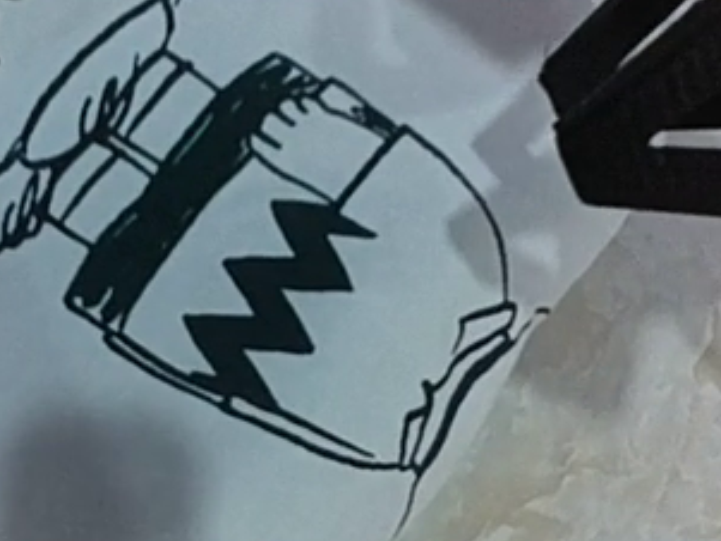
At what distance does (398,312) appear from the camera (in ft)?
0.612

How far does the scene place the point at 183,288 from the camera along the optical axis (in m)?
0.175

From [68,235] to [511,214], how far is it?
0.108 m

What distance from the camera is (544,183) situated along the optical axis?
21.4cm

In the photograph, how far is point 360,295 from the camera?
7.27 inches

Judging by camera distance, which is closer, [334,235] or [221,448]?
[221,448]

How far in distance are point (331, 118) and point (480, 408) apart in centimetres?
7.8

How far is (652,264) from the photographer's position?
288mm

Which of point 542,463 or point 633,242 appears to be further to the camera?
point 633,242

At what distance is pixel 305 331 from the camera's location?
0.179 m

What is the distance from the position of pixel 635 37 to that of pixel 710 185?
3.7cm

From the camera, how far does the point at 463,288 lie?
0.636 feet

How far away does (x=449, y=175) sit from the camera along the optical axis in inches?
7.92

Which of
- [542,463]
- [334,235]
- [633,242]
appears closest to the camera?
[334,235]

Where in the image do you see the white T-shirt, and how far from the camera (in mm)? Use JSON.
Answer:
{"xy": [63, 415], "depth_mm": 160}

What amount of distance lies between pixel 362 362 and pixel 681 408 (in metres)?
0.157

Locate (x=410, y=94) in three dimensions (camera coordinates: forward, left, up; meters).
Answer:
(0.205, -0.013, 0.044)

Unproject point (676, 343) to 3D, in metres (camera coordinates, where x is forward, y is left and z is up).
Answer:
(0.286, -0.117, -0.027)
